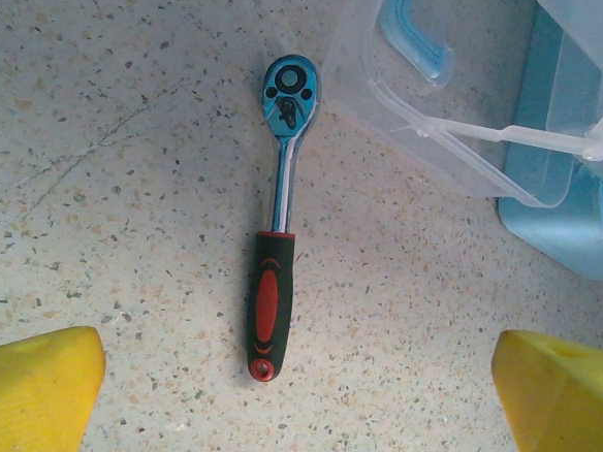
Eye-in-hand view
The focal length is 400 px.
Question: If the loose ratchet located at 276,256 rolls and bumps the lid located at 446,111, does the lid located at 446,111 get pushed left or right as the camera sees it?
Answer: right

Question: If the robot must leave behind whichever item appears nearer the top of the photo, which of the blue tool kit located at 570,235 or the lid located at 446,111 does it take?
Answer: the blue tool kit

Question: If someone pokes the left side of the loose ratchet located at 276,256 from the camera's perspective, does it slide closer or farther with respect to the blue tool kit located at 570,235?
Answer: closer

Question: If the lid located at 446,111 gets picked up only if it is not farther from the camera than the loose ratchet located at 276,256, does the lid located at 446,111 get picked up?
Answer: no

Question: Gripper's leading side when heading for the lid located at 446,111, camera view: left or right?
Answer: right

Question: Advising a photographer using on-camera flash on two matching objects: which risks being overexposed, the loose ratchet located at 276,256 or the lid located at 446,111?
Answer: the loose ratchet

